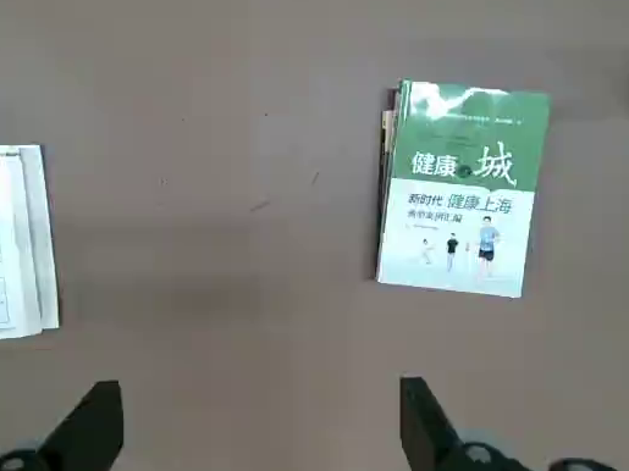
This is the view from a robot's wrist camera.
Input: In this image, is the green book seen at <461, 188> over 0.3m away from the camera?
Output: yep
Input: What's the depth of the spot at pixel <197, 183> in this frame (m)?
Output: 0.584
Input: how far is it the spot at pixel <415, 361> to the spot at pixel <126, 370>
Report lengths in m.
Output: 0.382
Input: Find the depth of the spot at pixel <320, 25>. Report lengths in m.
Output: 0.559
